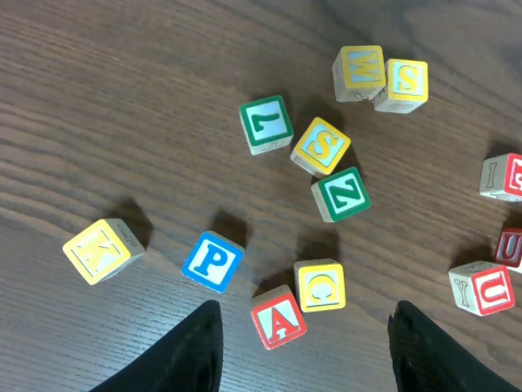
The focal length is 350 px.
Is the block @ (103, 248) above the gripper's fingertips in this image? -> Yes
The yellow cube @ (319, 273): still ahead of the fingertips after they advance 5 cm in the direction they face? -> Yes
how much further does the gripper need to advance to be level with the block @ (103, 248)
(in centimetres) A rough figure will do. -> 11
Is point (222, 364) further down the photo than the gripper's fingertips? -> Yes
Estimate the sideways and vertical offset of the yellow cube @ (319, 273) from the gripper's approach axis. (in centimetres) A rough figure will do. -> 1 right, 8 down
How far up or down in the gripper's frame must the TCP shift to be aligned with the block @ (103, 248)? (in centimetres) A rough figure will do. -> 5 down
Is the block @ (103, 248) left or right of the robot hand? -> left
